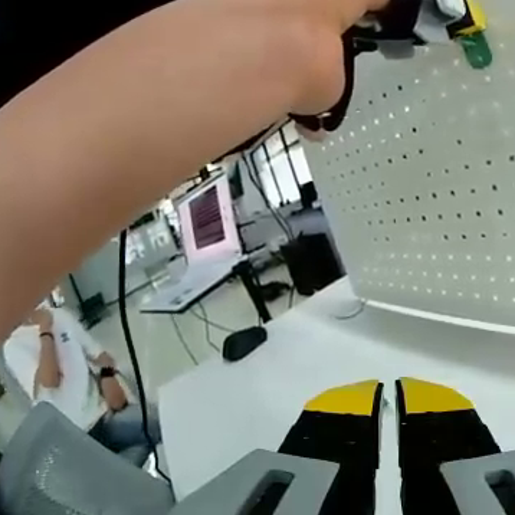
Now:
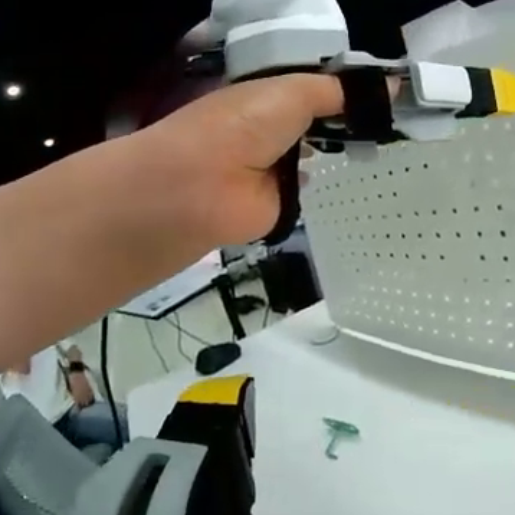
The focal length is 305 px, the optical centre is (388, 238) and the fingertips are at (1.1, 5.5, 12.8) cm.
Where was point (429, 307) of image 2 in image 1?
[451, 269]
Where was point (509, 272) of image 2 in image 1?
out of view
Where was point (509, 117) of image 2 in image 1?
[512, 64]
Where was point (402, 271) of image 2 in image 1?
[420, 234]
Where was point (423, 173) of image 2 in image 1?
[432, 131]
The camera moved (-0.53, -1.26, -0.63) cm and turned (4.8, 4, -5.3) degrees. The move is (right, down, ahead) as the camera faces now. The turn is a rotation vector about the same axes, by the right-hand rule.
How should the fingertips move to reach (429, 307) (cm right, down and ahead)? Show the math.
Match in image 1: (451, 269)
Lens distortion: small
Without the rotation = (451, 269) rotated by (-4.8, -4, 5.3) degrees = (425, 299)
Disparity in y = 299 − 307 = -8 px, too small to triangulate
Estimated depth ≈ 37.7 cm
Right of the camera ≈ 5.1 cm
Down from the camera ≈ 8.8 cm
From the fingertips = (right, down, depth) − fingertips = (5.1, 8.8, 37.7) − (1.1, 5.5, 12.8) = (4.0, 3.3, 24.9) cm
If I closed now, would that point be between the fingertips? no
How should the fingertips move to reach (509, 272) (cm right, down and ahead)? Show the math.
Match in image 1: out of view, so can't triangulate
Estimated depth ≈ 28.9 cm
Right of the camera ≈ 12.2 cm
Down from the camera ≈ 3.5 cm
From the fingertips = (right, down, depth) − fingertips = (12.2, 3.5, 28.9) − (1.1, 5.5, 12.8) = (11.1, -2.0, 16.1) cm
If I closed now, would that point be between the fingertips? no
